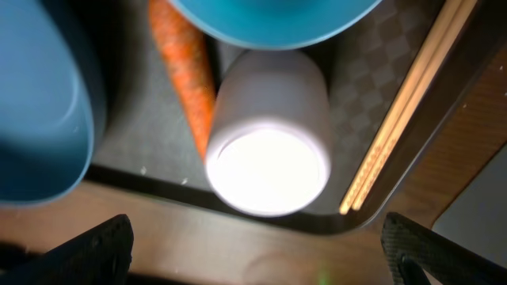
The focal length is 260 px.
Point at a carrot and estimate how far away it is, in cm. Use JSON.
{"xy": [178, 38], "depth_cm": 14.3}
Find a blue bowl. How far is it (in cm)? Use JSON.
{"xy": [51, 92], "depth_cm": 19.7}
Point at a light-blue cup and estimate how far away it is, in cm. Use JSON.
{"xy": [254, 24], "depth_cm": 13.2}
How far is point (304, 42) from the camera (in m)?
0.12
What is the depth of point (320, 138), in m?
0.11
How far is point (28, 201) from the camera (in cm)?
19.4
